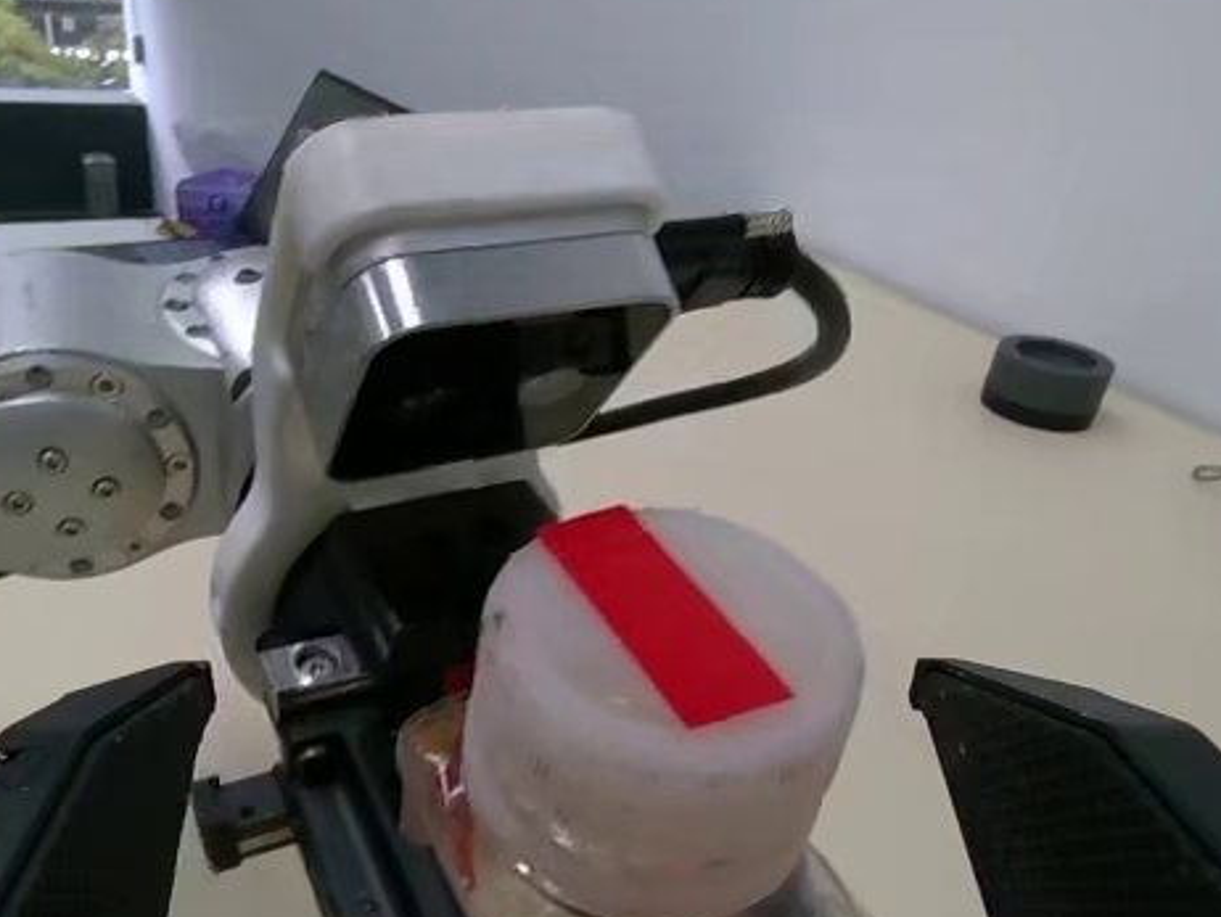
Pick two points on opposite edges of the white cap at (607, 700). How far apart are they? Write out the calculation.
Real size: about 3.9 cm
Edges: (479, 658), (833, 776)
Apparent size = sqrt((833 - 479)^2 + (776 - 658)^2) = 373 px
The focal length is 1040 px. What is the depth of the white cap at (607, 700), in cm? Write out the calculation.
Depth = focal length * real size / apparent size = 1040 * 3.9 / 373 = 10.9 cm
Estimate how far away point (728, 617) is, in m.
0.11
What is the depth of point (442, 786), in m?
0.13
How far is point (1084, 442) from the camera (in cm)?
59.4
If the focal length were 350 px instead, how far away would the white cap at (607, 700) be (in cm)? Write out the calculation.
Depth = focal length * real size / apparent size = 350 * 3.9 / 373 = 3.7 cm
